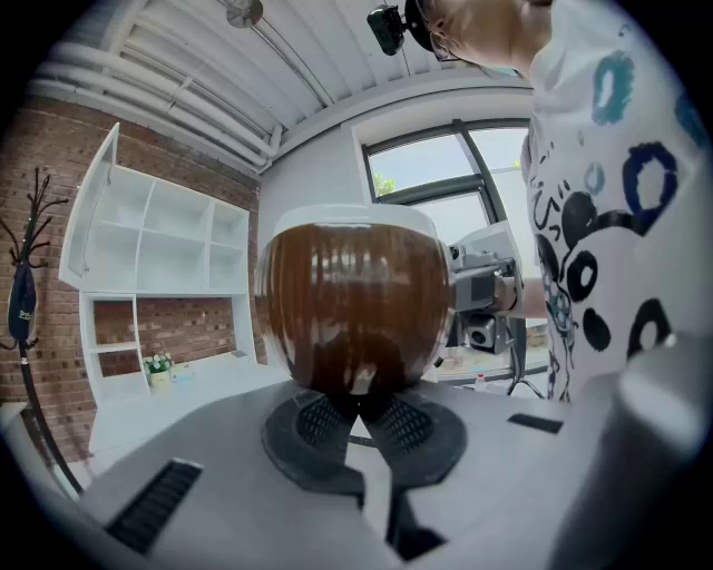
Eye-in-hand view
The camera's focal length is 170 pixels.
[INFO] the surface at <213, 268> observed depth: 41.6 inches
[INFO] the surface at <236, 385> depth (from camera): 25.9 inches
[INFO] the surface at <448, 151> camera range: 45.5 inches
[INFO] the surface at <251, 257> observed depth: 57.1 inches
